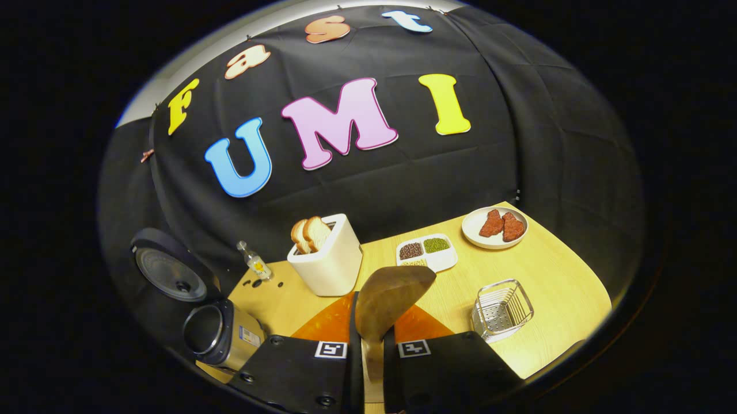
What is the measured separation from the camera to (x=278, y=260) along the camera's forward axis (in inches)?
29.42

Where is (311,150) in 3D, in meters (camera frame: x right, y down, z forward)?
(-0.201, -0.238, 0.587)

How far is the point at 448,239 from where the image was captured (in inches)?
19.39

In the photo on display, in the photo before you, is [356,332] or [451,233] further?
[451,233]

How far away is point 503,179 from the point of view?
68.7 cm

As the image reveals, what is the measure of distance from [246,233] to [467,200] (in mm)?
969

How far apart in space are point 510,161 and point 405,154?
1.797 ft

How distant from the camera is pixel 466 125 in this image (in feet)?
1.930

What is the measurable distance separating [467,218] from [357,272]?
384 millimetres

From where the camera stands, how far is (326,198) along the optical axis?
659 mm

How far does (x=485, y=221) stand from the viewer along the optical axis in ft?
1.631

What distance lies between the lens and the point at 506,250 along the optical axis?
0.365 metres

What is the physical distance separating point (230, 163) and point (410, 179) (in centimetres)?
71.7

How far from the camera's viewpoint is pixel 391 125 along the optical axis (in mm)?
574

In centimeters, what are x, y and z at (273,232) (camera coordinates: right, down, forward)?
(-40.4, 10.2, 70.4)

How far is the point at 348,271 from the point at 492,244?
14.86 inches

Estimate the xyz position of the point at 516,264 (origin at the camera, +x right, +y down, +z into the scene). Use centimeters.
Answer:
(34.6, 14.1, 31.3)

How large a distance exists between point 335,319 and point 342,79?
0.735m

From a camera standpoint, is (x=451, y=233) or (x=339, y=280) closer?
(x=339, y=280)

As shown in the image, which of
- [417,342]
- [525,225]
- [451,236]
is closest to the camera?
[417,342]

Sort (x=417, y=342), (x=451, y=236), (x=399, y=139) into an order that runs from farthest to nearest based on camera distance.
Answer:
1. (x=399, y=139)
2. (x=451, y=236)
3. (x=417, y=342)

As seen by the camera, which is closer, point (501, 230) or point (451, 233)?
point (501, 230)

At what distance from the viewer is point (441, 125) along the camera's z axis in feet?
1.920
